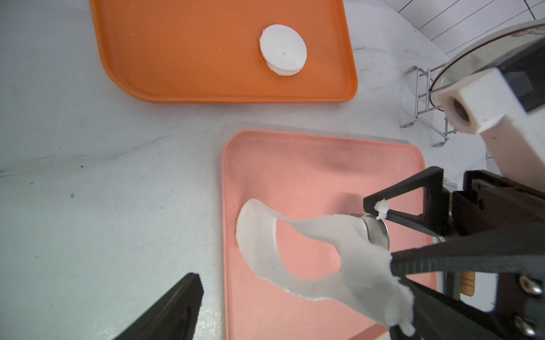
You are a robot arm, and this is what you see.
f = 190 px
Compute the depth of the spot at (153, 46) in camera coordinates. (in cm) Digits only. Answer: 18.5
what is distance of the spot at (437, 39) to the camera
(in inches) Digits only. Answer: 18.7
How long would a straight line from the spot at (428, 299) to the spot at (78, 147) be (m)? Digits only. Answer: 0.243
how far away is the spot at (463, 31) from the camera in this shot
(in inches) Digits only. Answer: 17.8
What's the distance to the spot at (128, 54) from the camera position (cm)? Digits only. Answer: 17.6
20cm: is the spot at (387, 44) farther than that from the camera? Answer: Yes
